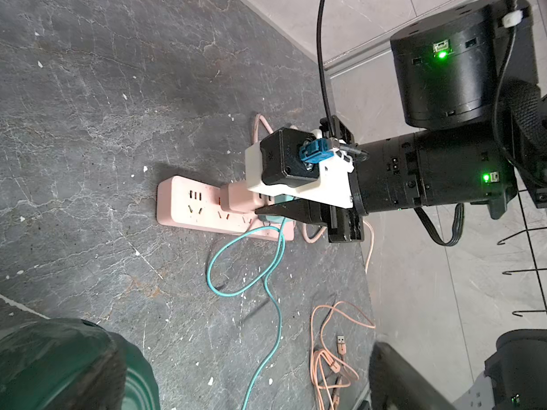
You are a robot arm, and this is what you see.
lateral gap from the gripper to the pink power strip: Left: 6 cm
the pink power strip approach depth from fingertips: 20 cm
